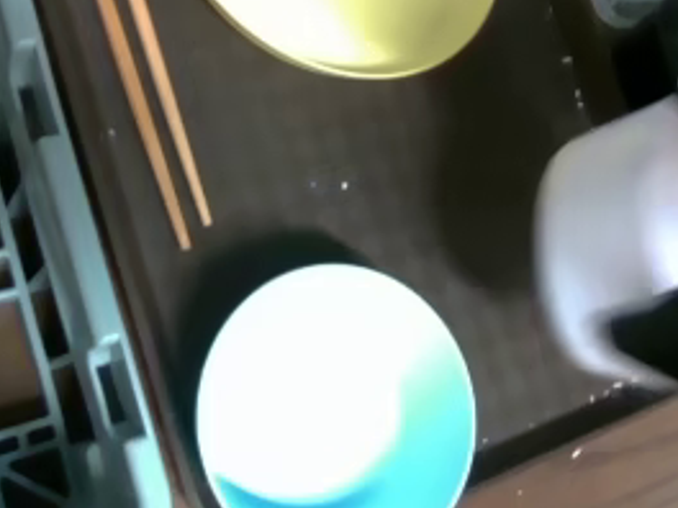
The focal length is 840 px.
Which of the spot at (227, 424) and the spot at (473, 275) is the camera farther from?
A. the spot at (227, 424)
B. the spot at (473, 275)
B
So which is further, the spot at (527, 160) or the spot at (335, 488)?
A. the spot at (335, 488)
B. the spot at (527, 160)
B
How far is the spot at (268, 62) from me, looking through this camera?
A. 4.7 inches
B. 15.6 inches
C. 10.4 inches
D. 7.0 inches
B
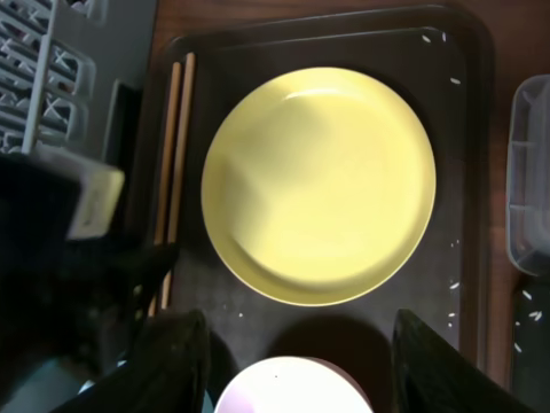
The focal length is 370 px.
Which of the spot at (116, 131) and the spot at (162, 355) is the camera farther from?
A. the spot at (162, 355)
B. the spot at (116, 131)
B
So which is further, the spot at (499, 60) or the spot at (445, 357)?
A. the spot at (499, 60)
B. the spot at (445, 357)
A
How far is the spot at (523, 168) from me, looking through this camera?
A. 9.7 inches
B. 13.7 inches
A
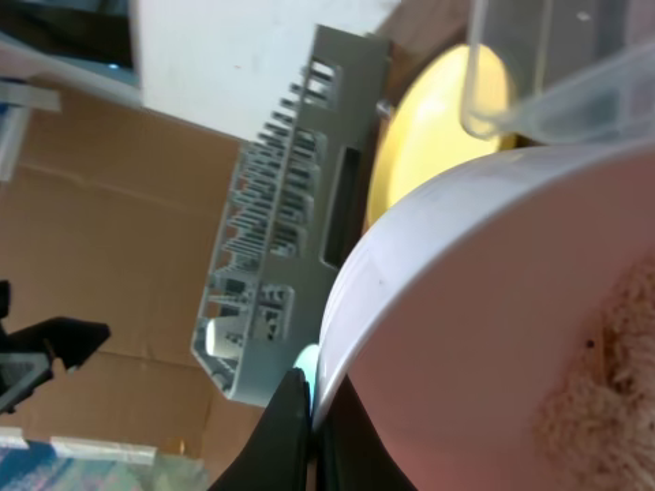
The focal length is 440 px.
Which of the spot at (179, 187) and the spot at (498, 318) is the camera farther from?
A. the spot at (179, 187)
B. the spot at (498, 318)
A
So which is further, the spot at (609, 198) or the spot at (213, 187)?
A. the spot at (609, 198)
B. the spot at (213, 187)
B
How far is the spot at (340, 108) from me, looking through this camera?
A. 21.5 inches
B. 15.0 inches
A
